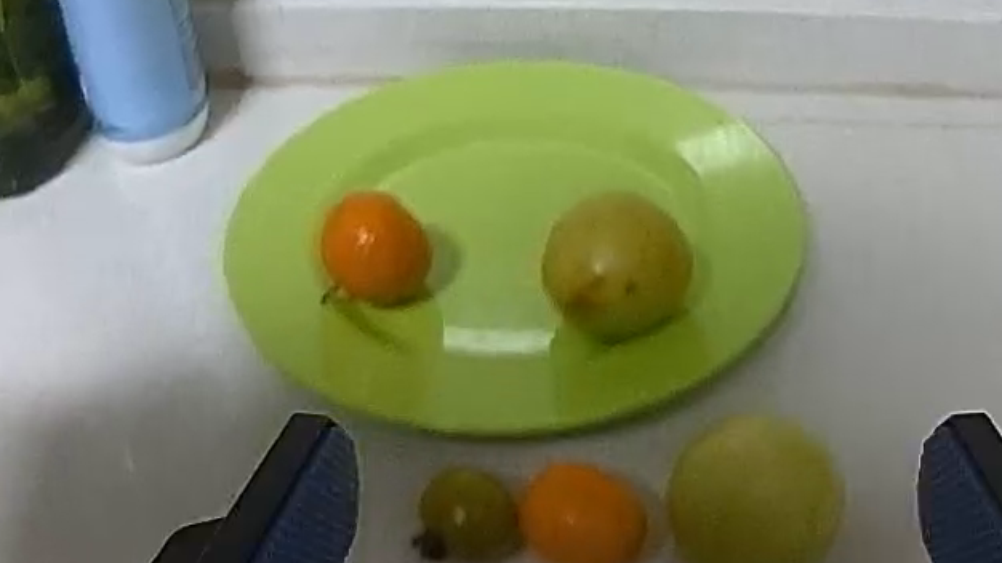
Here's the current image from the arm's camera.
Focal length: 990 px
Is the yellow-green fruit at x=618, y=267 narrow enough to go between the gripper's fingers at their full opening of 2 cm? Write 1 for yes and 0 for no. Answer: 0
With respect to the picture, does the yellow-green fruit at x=618, y=267 head down or up to reach the green plate at x=466, y=147? Answer: Up.
With the yellow-green fruit at x=618, y=267 as the goal, is the required motion of the green plate at x=466, y=147 to the left or to the right in the image? Answer: Right.
